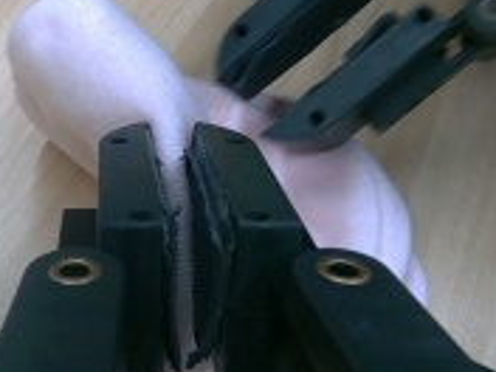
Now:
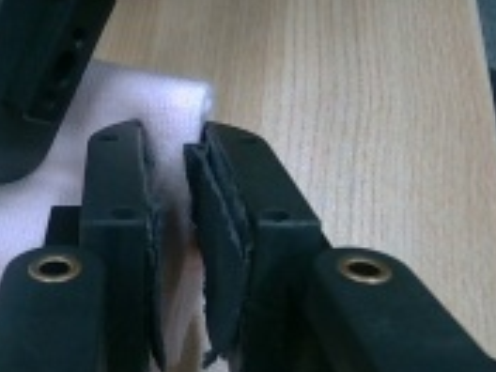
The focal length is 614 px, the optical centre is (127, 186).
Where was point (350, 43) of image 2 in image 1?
out of view
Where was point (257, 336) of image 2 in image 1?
on the gripper
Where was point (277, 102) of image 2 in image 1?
out of view
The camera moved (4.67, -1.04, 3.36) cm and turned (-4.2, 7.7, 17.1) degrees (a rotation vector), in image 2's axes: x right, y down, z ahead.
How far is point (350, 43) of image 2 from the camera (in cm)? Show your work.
Same point in image 1: out of view, so can't triangulate
Depth ≈ 15.1 cm
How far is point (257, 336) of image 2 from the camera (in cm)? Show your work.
Same point in image 1: it moves with the camera, so can't triangulate
Depth ≈ 8.0 cm
